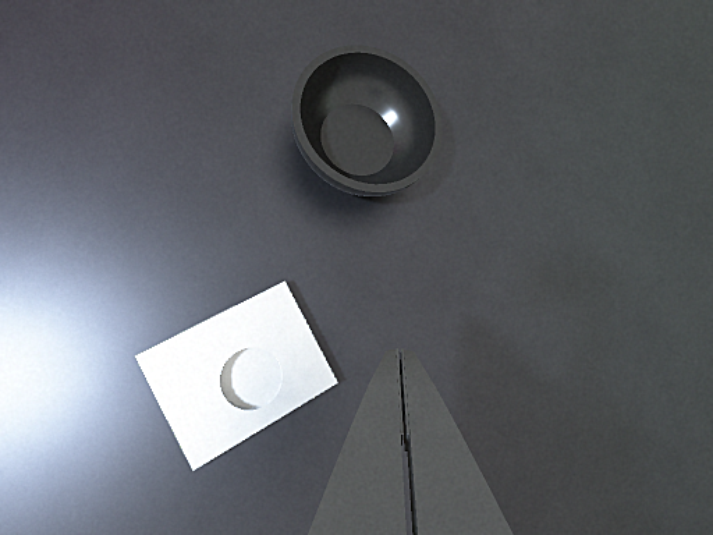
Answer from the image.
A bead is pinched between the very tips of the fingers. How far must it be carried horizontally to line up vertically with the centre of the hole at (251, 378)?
1.8 in
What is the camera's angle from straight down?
17°
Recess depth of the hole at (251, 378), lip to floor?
0.3 in
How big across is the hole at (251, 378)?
1.2 in
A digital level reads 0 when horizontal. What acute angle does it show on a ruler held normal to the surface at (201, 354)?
90°
